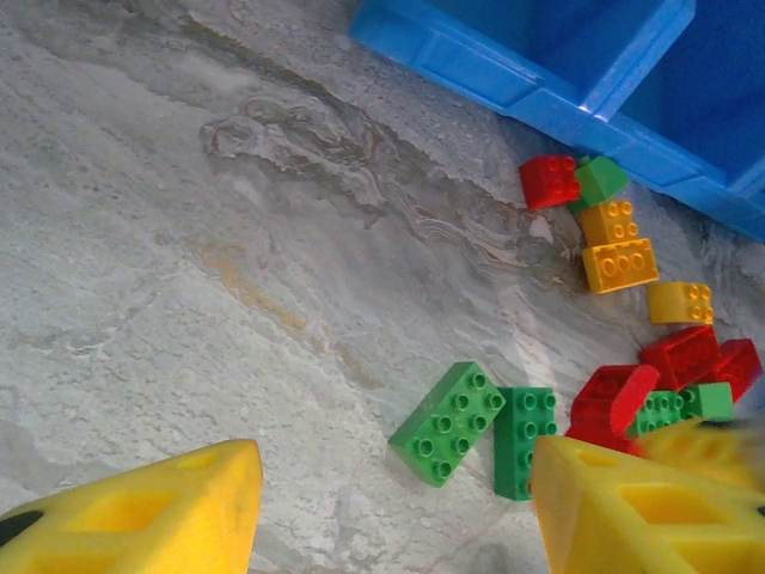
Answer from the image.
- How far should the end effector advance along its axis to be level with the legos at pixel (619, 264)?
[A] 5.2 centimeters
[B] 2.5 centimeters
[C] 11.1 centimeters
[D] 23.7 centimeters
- [D]
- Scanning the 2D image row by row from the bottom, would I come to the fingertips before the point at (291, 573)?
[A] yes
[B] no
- [B]
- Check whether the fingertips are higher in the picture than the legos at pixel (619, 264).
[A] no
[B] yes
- [A]
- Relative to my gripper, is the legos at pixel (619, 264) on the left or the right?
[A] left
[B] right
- [B]
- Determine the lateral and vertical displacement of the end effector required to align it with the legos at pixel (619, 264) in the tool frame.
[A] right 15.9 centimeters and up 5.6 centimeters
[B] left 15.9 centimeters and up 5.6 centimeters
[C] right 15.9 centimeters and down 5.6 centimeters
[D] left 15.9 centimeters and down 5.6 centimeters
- [C]
